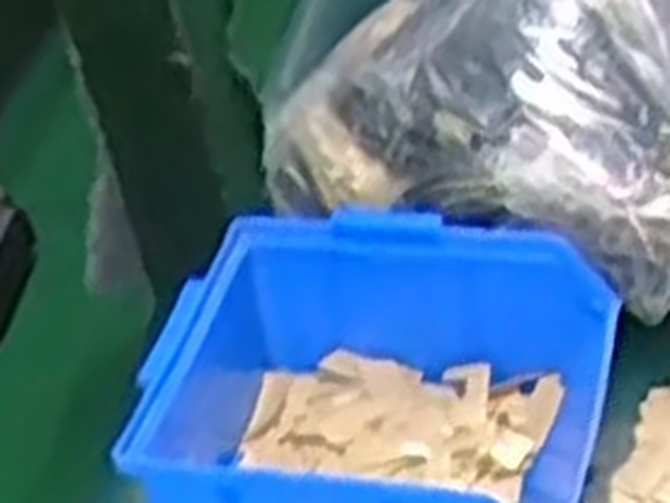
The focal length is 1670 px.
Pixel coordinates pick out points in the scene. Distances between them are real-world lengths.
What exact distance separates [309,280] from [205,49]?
87 millimetres

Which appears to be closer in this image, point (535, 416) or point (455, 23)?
point (535, 416)

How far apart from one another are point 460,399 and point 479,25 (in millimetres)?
148

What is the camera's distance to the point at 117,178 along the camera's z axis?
1.990 feet

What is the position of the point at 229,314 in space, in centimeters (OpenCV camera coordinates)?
(-3.7, 2.2, 58.8)

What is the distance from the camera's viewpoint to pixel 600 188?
0.584 m

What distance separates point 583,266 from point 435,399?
0.070 m

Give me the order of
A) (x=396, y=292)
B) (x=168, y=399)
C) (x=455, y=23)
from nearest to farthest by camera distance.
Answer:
(x=168, y=399)
(x=396, y=292)
(x=455, y=23)

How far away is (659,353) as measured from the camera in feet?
1.975

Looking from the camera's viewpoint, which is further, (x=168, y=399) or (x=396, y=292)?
(x=396, y=292)

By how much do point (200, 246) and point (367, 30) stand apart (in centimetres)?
14.1

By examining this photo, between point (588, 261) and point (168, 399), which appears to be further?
point (588, 261)

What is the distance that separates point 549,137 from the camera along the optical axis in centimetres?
59.8

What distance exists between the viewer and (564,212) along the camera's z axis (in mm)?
587

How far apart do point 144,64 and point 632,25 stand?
19.6cm

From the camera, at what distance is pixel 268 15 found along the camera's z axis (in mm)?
831

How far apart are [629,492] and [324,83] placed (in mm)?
221

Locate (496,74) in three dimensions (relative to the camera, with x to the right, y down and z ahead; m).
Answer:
(0.060, -0.066, 0.619)

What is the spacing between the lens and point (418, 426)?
1.868 ft

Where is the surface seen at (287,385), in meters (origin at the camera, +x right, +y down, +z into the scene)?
(-0.017, 0.048, 0.600)

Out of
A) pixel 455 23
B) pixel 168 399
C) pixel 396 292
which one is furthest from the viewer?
pixel 455 23

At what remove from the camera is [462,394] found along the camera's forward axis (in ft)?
1.897

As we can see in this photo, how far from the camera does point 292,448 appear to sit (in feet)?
1.884
